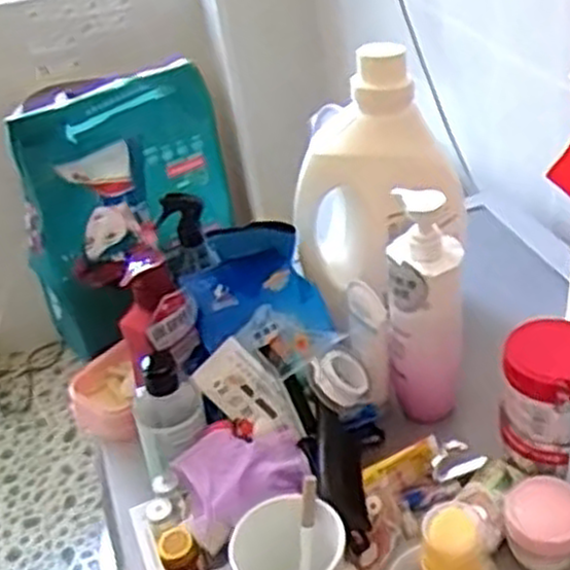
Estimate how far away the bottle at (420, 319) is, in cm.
74.1
